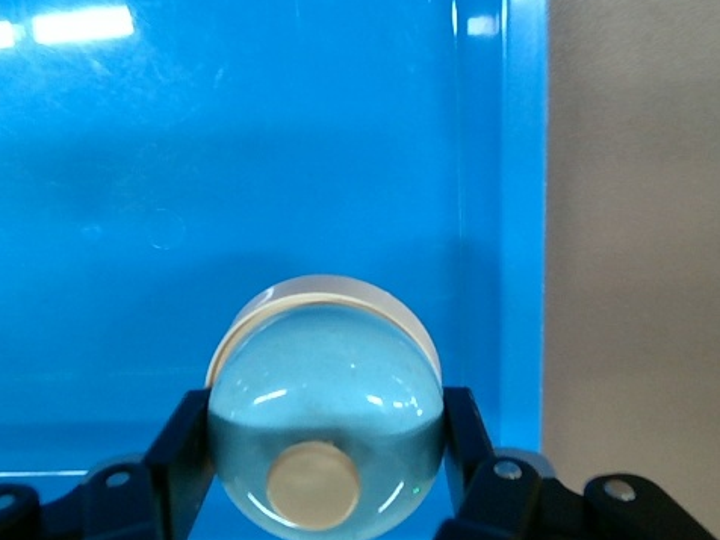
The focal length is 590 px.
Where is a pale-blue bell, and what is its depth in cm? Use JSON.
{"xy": [327, 433], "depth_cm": 12.5}
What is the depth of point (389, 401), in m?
0.13
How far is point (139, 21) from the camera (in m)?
0.21
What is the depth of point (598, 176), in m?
0.22
